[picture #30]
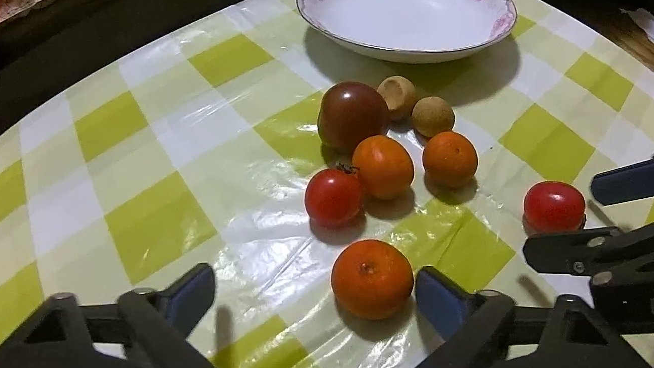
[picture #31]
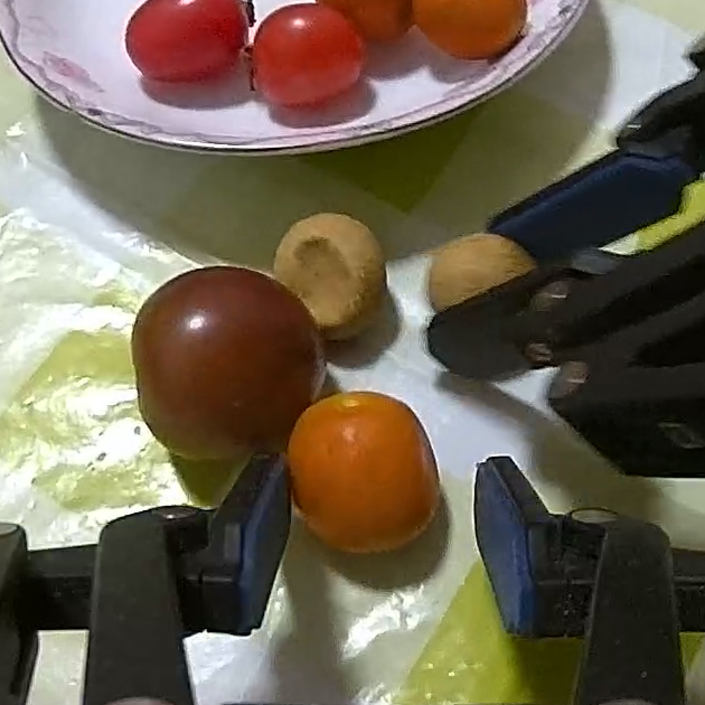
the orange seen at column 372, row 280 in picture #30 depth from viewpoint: 5.7 in
